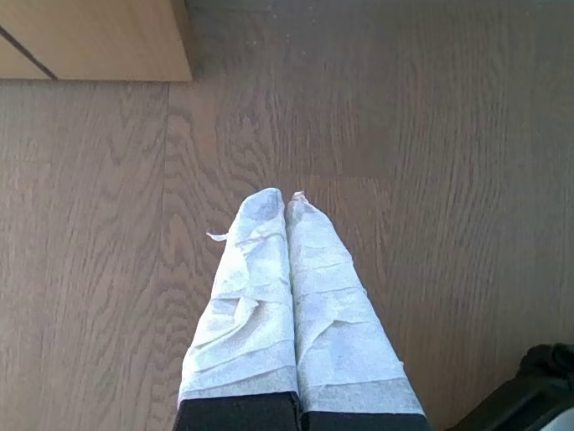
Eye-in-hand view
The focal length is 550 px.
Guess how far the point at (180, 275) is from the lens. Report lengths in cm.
63.3 cm
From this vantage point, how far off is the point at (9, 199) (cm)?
61.2 cm
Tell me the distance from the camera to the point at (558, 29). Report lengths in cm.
68.7 cm
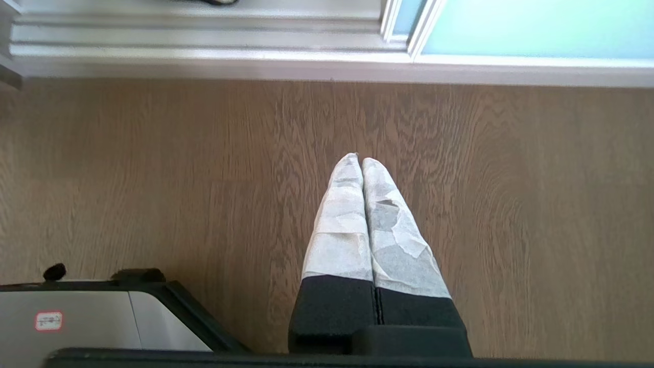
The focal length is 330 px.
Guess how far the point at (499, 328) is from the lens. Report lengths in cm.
63.5 cm
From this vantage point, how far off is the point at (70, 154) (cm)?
68.5 cm
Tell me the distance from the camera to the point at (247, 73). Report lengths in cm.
69.2 cm
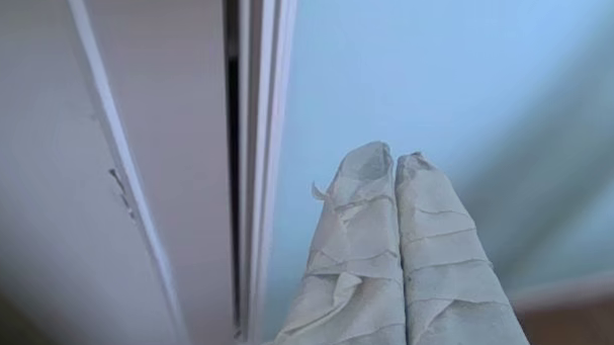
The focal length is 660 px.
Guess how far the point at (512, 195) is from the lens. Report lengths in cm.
52.8 cm
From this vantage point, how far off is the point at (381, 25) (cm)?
29.7 cm
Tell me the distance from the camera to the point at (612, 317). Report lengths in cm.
94.3 cm
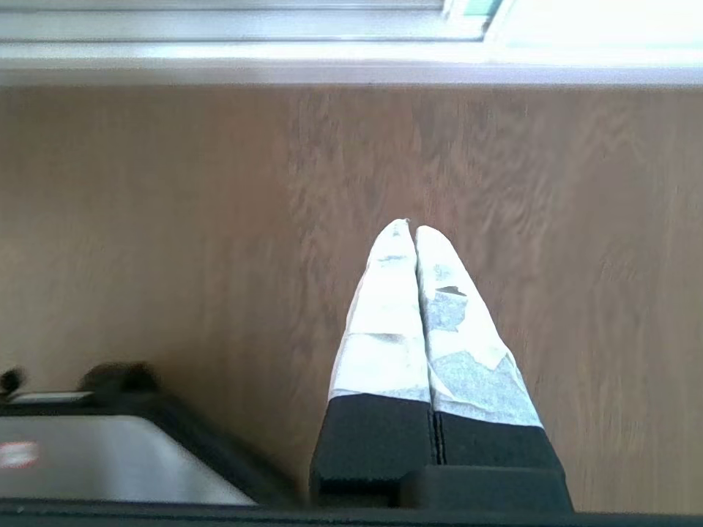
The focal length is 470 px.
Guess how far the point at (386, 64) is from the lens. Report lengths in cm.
64.0 cm
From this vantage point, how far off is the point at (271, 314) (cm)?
69.5 cm
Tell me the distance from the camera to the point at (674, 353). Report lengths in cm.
67.9 cm
